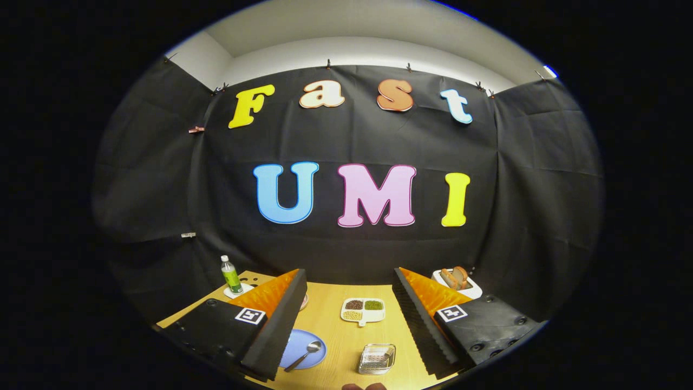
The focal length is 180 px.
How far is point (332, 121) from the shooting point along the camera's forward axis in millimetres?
712

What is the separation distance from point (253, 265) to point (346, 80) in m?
1.213

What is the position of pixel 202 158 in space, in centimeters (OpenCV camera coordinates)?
(-86.2, -29.0, 73.3)

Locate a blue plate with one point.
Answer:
(316,358)

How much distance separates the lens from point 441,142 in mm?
718

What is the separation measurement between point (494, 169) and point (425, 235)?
0.589 meters

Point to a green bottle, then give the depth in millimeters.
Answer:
(230, 275), 531 millimeters

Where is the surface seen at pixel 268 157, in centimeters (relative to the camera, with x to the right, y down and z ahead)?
(-38.0, -23.5, 73.3)

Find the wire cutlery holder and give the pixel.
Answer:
(377,358)

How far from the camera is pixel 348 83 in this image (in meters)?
0.685

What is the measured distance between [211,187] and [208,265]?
1.784ft

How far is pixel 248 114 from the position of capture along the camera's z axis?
716mm

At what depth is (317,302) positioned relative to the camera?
583 mm

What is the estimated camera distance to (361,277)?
779mm

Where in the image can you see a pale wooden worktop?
[336,346]

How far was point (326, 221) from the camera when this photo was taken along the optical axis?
0.755m

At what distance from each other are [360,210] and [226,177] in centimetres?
70.9

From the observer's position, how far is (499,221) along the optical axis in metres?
0.709
